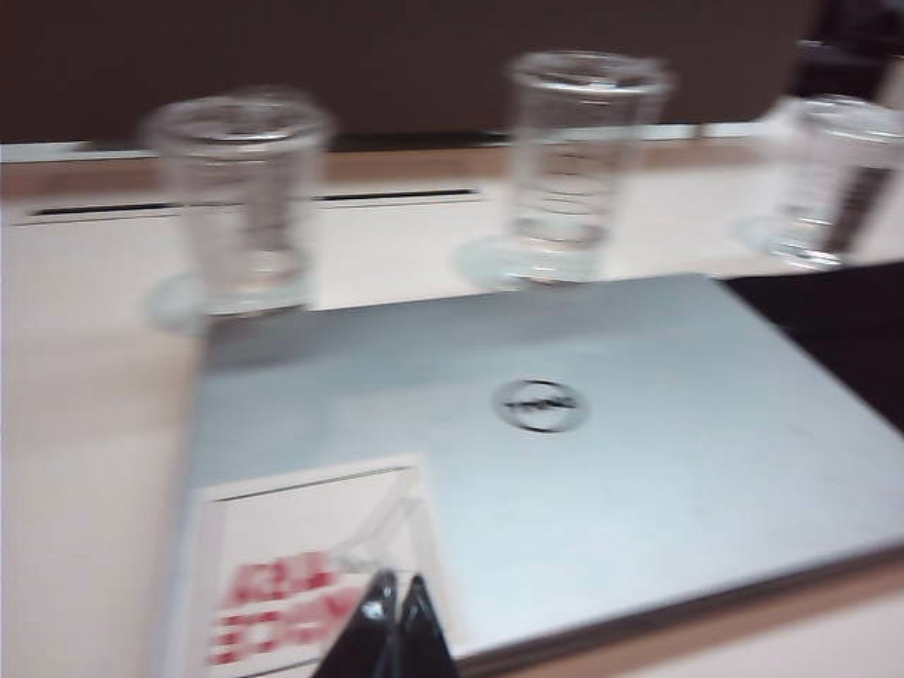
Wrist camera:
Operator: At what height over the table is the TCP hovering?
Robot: I'd estimate 0.137 m.
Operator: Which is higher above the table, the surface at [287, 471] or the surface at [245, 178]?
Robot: The surface at [245, 178] is higher.
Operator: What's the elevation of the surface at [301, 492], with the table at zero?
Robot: Its height is 0.020 m.
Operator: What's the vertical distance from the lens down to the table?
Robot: The camera is at 0.221 m.
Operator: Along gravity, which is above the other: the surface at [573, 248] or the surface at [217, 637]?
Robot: It's the surface at [573, 248].
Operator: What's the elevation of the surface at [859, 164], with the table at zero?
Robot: Its height is 0.086 m.
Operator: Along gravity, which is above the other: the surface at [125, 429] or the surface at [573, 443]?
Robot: It's the surface at [573, 443].
